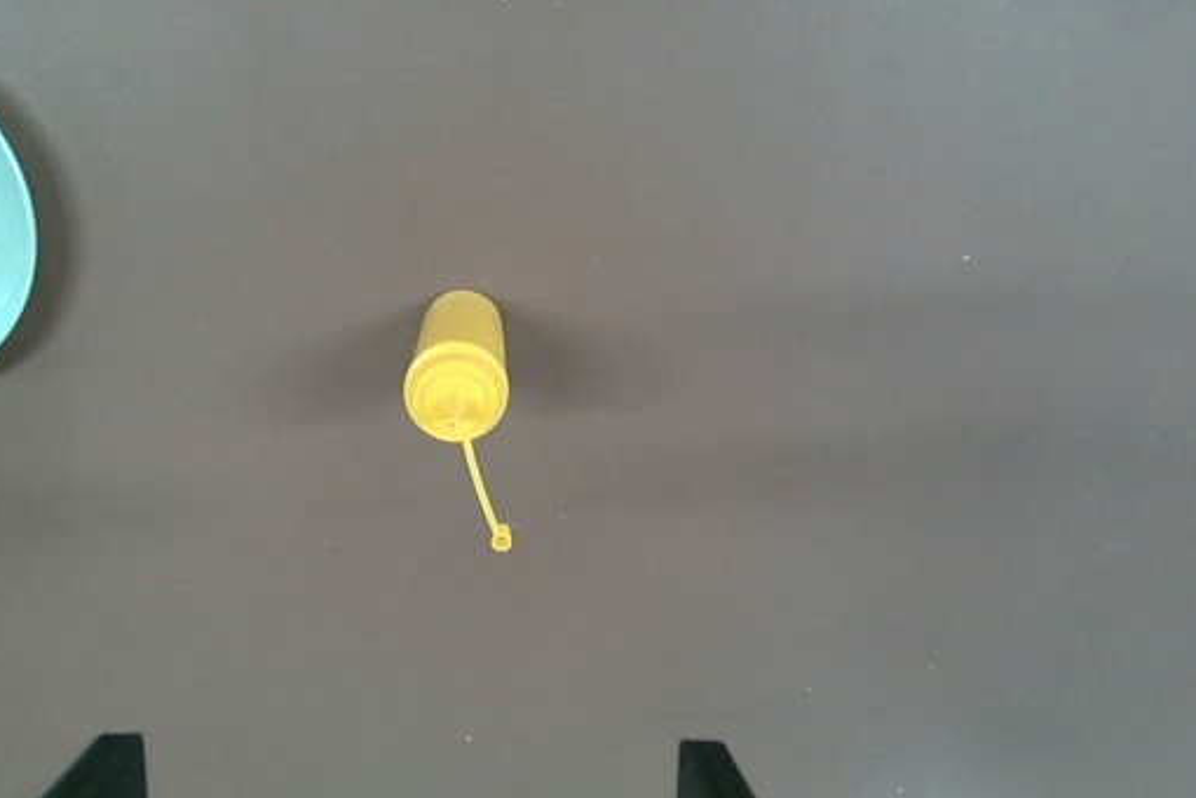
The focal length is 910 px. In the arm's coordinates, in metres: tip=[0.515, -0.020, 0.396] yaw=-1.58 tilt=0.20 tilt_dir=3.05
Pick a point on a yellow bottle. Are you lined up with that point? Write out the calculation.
Yellow bottle: pixel (456, 376)
Where the gripper would land: (457, 386)
Offset right in the image ≈ -0.001 m
Offset up in the image ≈ 0.004 m
Image right, in the arm's axes = (cos(yaw), sin(yaw)) = (cos(-1.58), sin(-1.58)) = (-0.009, -1.000)
Image up, in the arm's axes = (-sin(yaw), cos(yaw)) = (1.000, -0.009)
Move = offset right × image right + offset up × image up = -0.001 × (-0.009, -1.000) + 0.004 × (1.000, -0.009) = (0.004, 0.001) m
Target = tip + move = (0.515, -0.020) + (0.004, 0.001) = (0.519, -0.019) m
Length of the move = √(0.004² + 0.001²) = 0.004 m
Lined up (within 0.02 m)? 0.004 < 0.02, so yes
